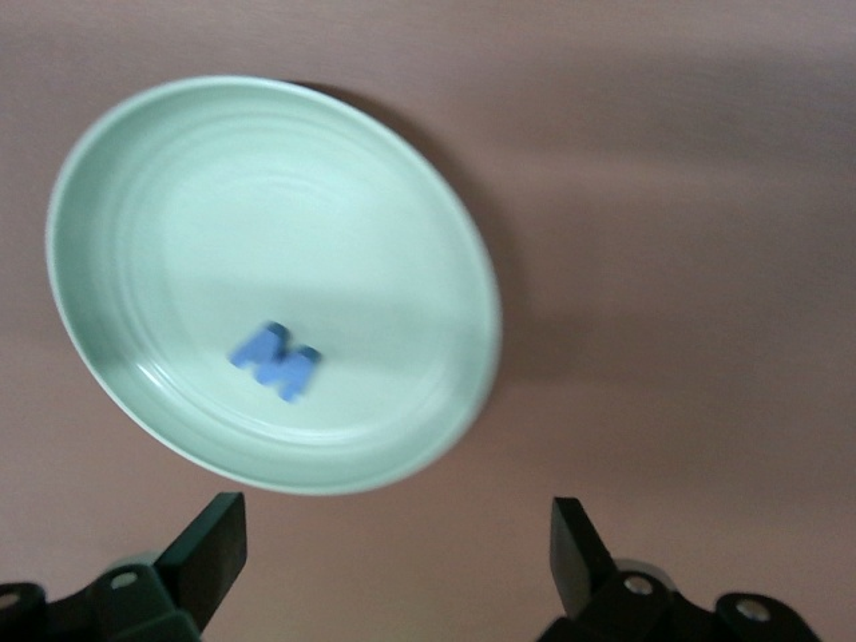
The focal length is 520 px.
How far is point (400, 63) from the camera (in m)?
0.199
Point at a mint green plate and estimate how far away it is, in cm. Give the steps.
Position in the image: (268, 202)
Edges: (72, 150), (474, 418)
Size in the image = √((474 - 72)² + (418 - 150)²) = 483 px
Real size ≈ 19.7 cm
Distance from the camera = focal length · real size / size in the image = 520 · 19.7 / 483 = 21.2 cm
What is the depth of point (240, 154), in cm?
21.8
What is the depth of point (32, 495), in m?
0.341
